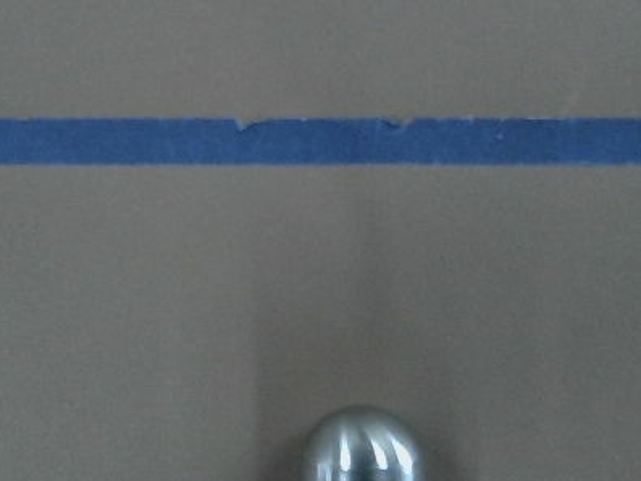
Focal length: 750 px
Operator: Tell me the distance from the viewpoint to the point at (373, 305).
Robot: 15.9 cm
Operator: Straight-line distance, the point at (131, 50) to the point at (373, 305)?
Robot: 7.4 cm
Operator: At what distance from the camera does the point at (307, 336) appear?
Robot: 15.9 cm
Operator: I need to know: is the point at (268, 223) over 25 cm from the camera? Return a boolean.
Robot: false
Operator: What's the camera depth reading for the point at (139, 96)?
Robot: 15.6 cm
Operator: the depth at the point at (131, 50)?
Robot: 15.5 cm
